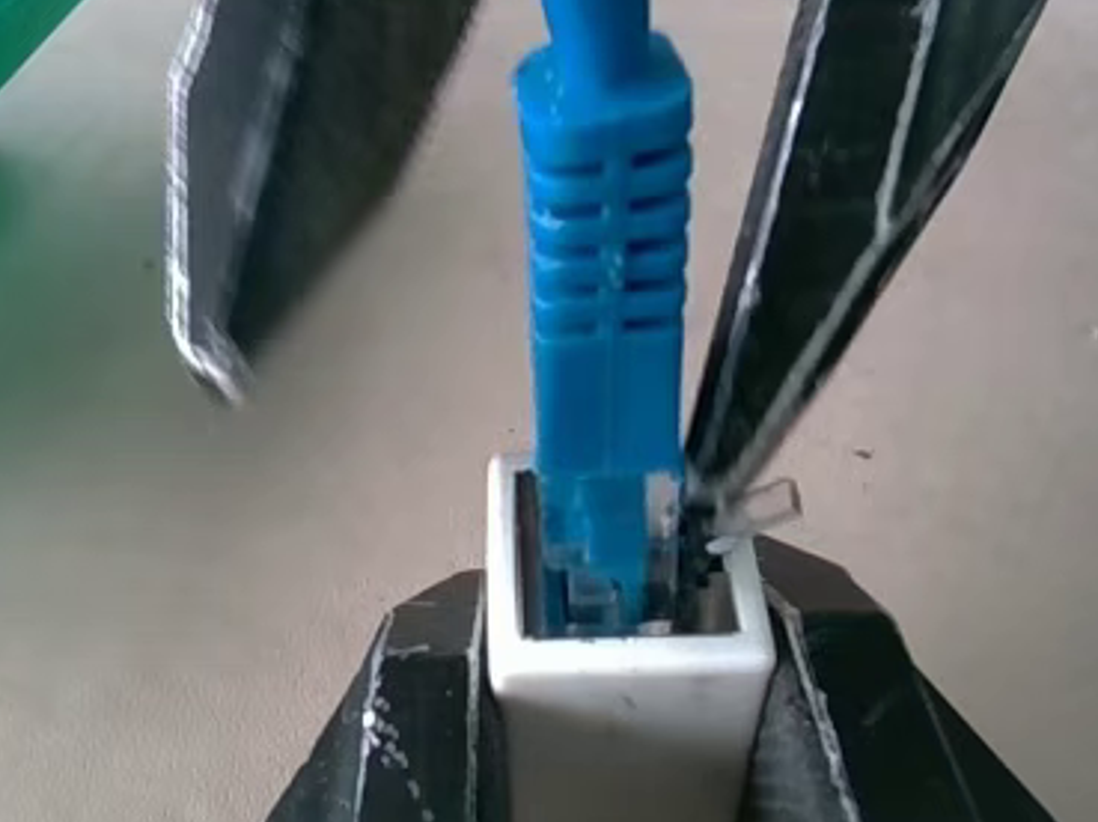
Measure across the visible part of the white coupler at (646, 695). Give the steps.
Actual size ≈ 1.7 cm
Opposite edges: (495, 695), (763, 695)
Apparent size = 763 − 495 = 268 px
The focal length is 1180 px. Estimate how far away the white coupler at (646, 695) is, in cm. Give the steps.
Distance from the camera = focal length × actual size ÷ apparent size = 1180 × 1.7 ÷ 268 = 7.5 cm
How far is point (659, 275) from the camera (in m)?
0.066
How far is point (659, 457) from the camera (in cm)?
7.1
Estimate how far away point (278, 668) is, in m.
0.109
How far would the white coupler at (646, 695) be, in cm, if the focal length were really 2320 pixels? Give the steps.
Distance from the camera = focal length × actual size ÷ apparent size = 2320 × 1.7 ÷ 268 = 14.7 cm
